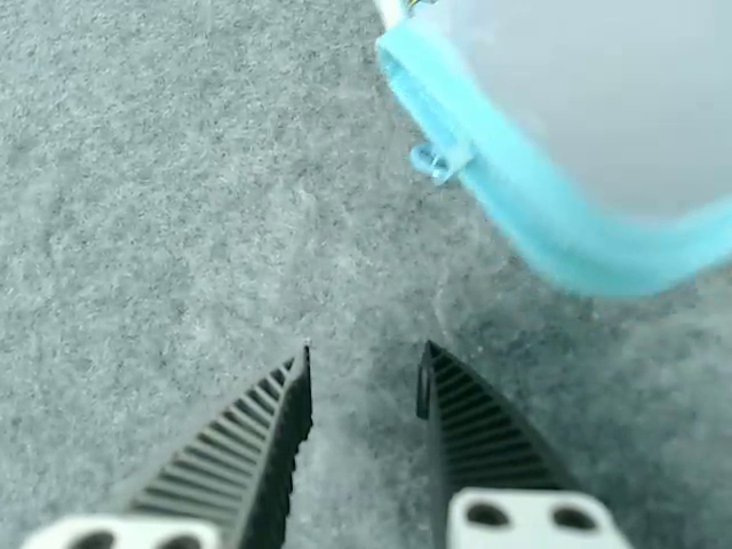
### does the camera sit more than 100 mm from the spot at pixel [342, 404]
yes

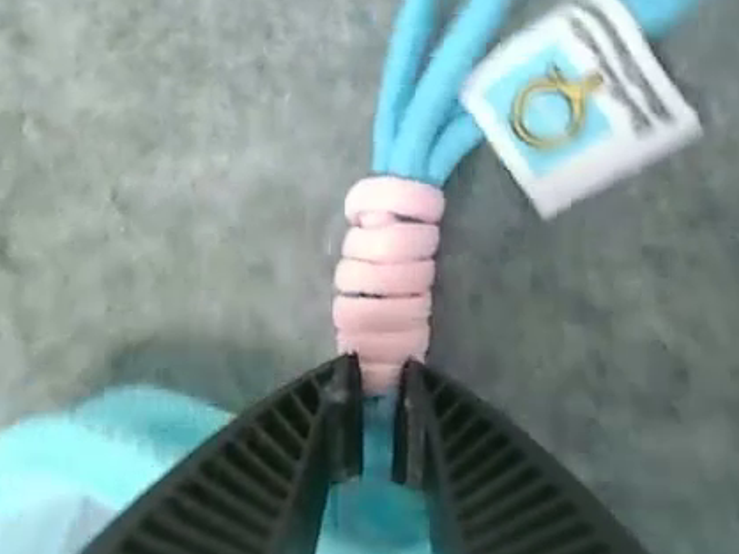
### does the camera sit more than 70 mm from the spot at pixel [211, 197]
yes

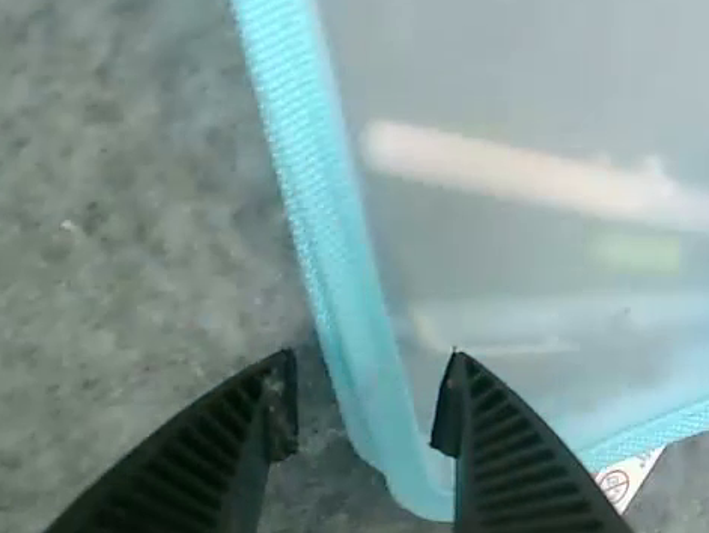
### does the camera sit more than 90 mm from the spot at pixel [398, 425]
yes

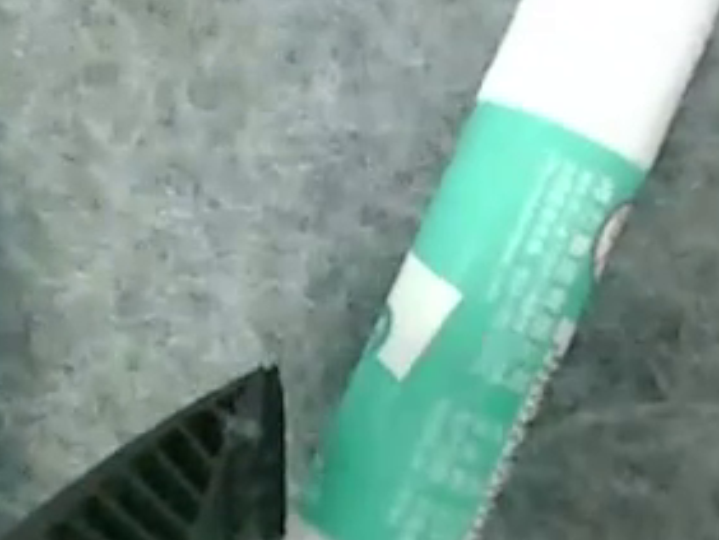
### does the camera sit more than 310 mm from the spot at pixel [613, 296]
no

